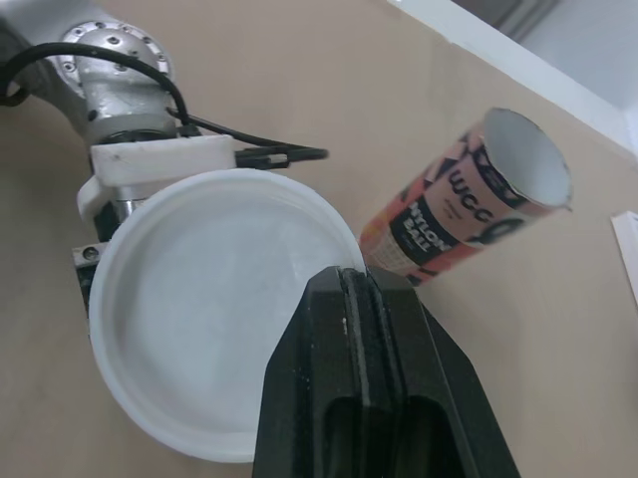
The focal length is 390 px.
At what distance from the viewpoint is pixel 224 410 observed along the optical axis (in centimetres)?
10.4

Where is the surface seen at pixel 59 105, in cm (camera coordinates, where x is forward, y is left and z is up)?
(21.8, 14.9, 7.9)

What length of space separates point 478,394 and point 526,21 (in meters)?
1.143

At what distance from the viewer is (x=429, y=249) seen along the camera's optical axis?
270mm

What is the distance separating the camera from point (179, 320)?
0.107m

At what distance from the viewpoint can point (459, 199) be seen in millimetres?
233

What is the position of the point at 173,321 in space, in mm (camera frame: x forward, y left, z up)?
(107, 41, -22)

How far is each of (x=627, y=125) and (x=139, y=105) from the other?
847mm

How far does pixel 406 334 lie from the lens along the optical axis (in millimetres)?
65

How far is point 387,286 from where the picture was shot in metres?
0.077

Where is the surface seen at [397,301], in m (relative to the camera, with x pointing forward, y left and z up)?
(0.072, -0.014, -0.011)

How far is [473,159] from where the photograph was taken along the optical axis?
0.719 feet

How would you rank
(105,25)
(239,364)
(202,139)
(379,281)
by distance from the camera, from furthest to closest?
(105,25) > (202,139) > (239,364) > (379,281)

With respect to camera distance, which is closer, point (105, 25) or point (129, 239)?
point (129, 239)

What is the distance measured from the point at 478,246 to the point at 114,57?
23.9 cm

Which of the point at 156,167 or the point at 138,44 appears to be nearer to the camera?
the point at 156,167

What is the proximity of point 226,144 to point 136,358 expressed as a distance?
0.089 m

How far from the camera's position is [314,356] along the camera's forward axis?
0.201 feet

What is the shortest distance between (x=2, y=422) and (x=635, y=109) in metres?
0.954

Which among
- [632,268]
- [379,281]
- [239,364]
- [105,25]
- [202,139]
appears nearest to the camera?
[379,281]

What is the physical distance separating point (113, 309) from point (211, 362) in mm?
29

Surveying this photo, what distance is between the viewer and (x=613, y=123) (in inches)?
27.48

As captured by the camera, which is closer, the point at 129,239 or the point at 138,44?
the point at 129,239
